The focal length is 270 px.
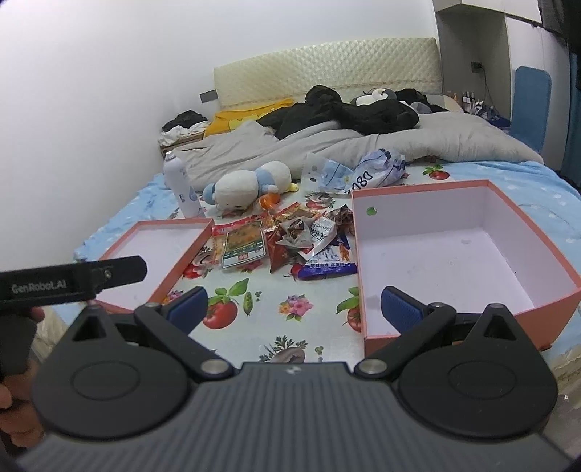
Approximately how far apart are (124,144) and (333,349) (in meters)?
1.911

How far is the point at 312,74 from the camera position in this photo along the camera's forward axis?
186.0 cm

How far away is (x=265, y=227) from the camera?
653mm

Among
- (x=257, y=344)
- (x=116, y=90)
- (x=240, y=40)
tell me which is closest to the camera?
(x=257, y=344)

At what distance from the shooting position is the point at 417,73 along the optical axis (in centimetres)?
168.9

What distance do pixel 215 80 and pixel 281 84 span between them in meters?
0.587

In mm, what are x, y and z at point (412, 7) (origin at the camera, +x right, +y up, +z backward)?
(919, 1703, -1449)

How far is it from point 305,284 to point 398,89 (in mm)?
1899

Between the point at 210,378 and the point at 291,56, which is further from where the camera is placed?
the point at 291,56

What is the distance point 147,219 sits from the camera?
86.3 cm

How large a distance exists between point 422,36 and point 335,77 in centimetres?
83.1

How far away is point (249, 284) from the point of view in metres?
0.510

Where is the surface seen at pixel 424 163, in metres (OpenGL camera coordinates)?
(0.442, 0.208, -0.831)

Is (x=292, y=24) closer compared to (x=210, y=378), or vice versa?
(x=210, y=378)

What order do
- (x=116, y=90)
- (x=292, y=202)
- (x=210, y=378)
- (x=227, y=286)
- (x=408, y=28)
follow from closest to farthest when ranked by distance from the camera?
1. (x=210, y=378)
2. (x=227, y=286)
3. (x=292, y=202)
4. (x=116, y=90)
5. (x=408, y=28)

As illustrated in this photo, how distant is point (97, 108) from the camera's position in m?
1.286

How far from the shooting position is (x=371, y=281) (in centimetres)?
45.5

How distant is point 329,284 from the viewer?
0.475 metres

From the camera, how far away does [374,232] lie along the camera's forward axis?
0.550m

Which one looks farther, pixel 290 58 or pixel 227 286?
pixel 290 58

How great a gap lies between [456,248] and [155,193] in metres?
1.141

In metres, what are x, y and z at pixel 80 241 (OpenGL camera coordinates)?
(-1.269, -0.101, -1.213)

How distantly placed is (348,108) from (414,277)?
849 mm
